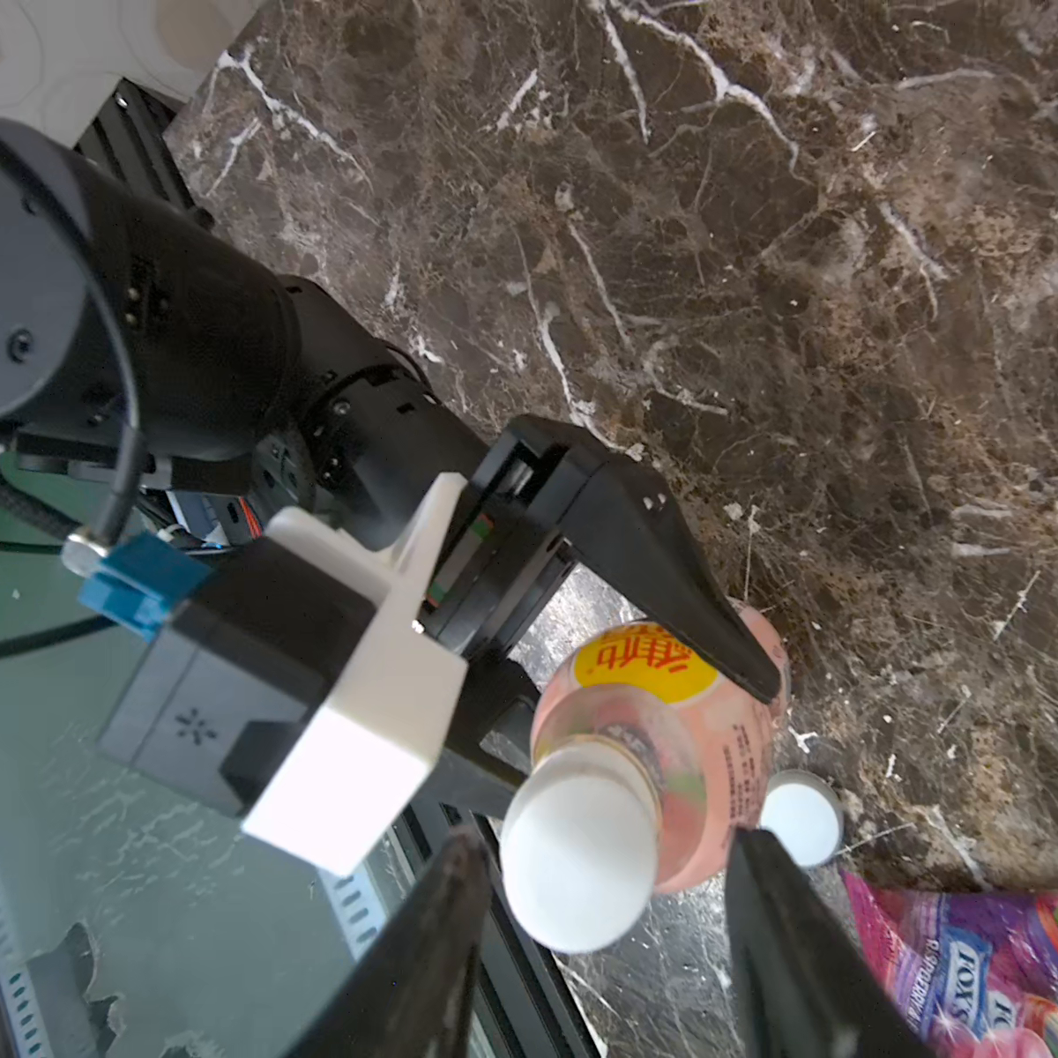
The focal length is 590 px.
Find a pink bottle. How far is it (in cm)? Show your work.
Location: (649, 743)
Edge pixels: (592, 950), (683, 645)
Size in the image = sqrt((683 - 592)^2 + (950 - 645)^2) = 318 px
Real size: about 6.9 cm
Distance from the camera = focal length * real size / size in the image = 590 * 6.9 / 318 = 12.8 cm
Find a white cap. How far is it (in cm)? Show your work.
Location: (578, 835)
Edge pixels: (500, 846), (658, 846)
Size in the image = 658 - 500 = 158 px
Real size: about 3.0 cm
Distance from the camera = focal length * real size / size in the image = 590 * 3.0 / 158 = 11.2 cm
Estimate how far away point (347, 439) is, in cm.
18.2
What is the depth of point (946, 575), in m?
0.281
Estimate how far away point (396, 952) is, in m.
0.067
